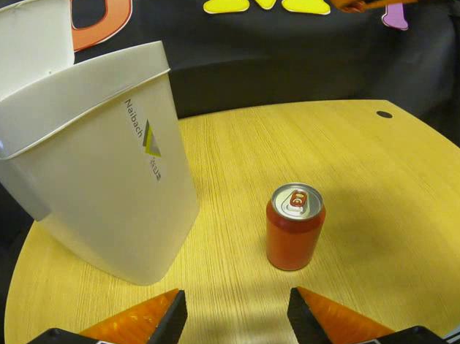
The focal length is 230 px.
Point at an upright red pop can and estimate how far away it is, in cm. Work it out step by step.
Pixel: (295, 227)
Edge pixels: (267, 227), (322, 227)
Span in the image = 322 − 267 = 55 px
True span ≈ 5.4 cm
Distance from the camera = focal length × true span ÷ span in the image = 230 × 5.4 ÷ 55 = 22.6 cm
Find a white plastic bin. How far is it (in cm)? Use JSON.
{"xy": [97, 187], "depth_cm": 16.1}
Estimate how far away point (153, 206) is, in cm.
23.9
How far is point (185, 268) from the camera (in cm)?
29.2
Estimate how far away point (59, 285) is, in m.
0.259
